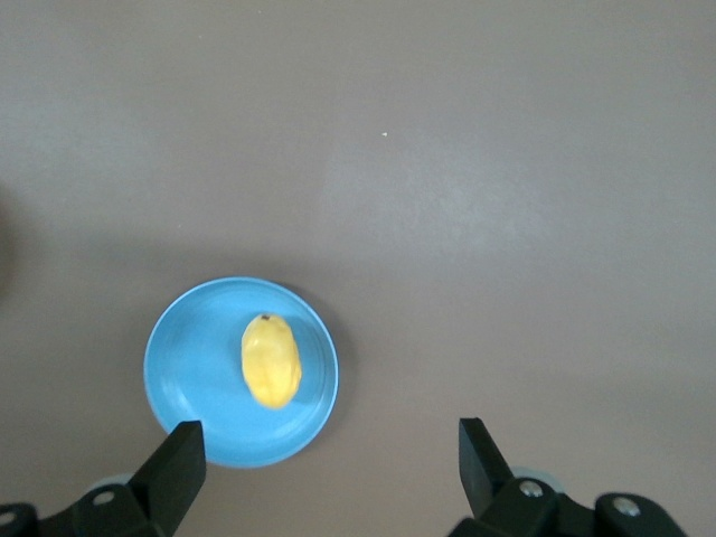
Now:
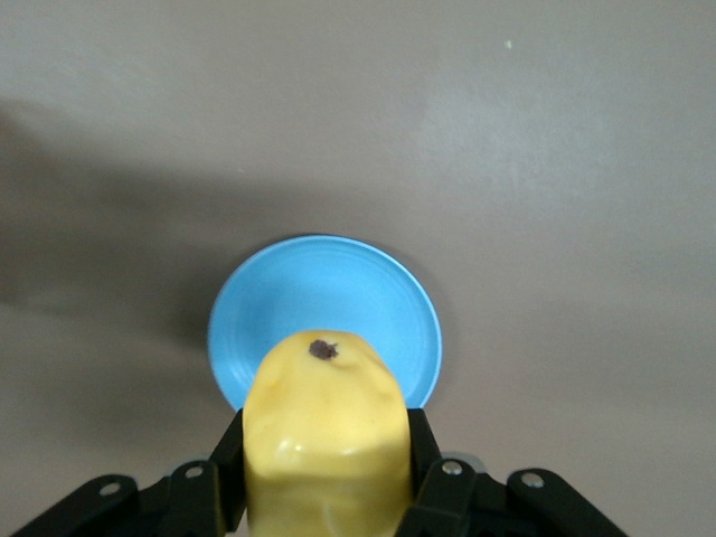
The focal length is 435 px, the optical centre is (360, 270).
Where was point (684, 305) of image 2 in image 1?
[539, 337]
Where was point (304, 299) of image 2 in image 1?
[227, 330]
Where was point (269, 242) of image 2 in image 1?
[199, 283]
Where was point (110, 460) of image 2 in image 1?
[49, 481]
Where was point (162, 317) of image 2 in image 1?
[107, 346]
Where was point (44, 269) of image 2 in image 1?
[8, 304]
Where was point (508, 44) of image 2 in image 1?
[385, 134]
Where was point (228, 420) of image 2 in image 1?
[160, 440]
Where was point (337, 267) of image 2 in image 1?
[254, 304]
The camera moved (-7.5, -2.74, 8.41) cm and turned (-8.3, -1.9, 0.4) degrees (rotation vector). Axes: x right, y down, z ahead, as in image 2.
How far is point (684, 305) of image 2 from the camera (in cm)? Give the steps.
In image 1: (539, 337)
Lens distortion: small
Without the rotation = (539, 337) rotated by (8.3, 1.9, -0.4) degrees = (554, 273)
Shift in x = 554 - 684 = -130 px
Pixels from centre = 554 - 360 = 194 px
Depth = (focal length * move right - pixels from centre * move ahead) / shift = (435 * (-7.5) - 194 * 8.41) / (-130) = (-3262.5 - 1631.54) / (-130) = -4894.04 / (-130) = 37.6 cm
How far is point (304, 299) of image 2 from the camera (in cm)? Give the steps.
In image 1: (227, 330)
Lens distortion: small
Without the rotation = (227, 330) rotated by (8.3, 1.9, -0.4) degrees = (244, 267)
Shift in x = 244 - 304 = -60 px
Pixels from centre = 244 - 360 = -116 px
Depth = (focal length * move right - pixels from centre * move ahead) / shift = (435 * (-7.5) - (-116) * 8.41) / (-60) = (-3262.5 - (-975.56)) / (-60) = -2286.94 / (-60) = 38.1 cm
